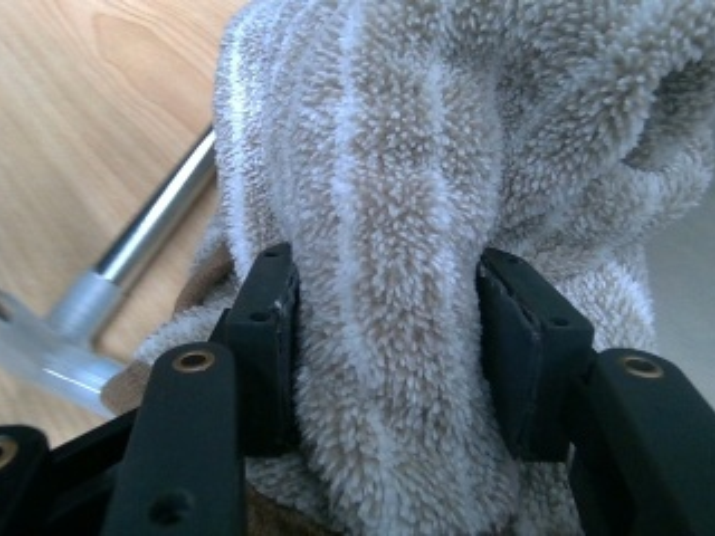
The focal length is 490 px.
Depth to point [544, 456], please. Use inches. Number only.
3.0
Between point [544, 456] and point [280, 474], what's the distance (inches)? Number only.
1.6
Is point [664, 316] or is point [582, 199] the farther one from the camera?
point [664, 316]
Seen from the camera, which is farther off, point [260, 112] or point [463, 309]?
point [260, 112]
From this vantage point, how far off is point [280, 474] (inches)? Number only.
3.0
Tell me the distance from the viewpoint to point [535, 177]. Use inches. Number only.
3.6
